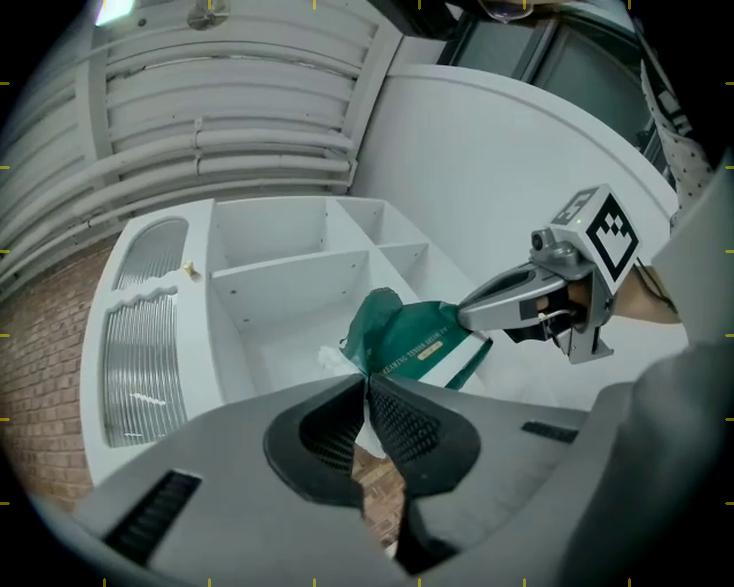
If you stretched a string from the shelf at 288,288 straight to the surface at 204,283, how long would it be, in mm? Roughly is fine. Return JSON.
{"answer_mm": 197}
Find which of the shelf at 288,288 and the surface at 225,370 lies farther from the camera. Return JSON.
{"answer": "shelf at 288,288"}
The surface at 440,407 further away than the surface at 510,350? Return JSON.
{"answer": false}
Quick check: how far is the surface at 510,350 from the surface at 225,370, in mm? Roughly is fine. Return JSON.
{"answer_mm": 755}
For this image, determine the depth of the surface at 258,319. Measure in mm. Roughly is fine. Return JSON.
{"answer_mm": 440}
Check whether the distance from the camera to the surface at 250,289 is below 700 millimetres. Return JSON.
{"answer": true}
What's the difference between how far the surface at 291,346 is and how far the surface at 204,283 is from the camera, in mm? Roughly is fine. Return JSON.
{"answer_mm": 235}
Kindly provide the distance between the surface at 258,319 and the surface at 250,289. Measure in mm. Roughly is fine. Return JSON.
{"answer_mm": 133}
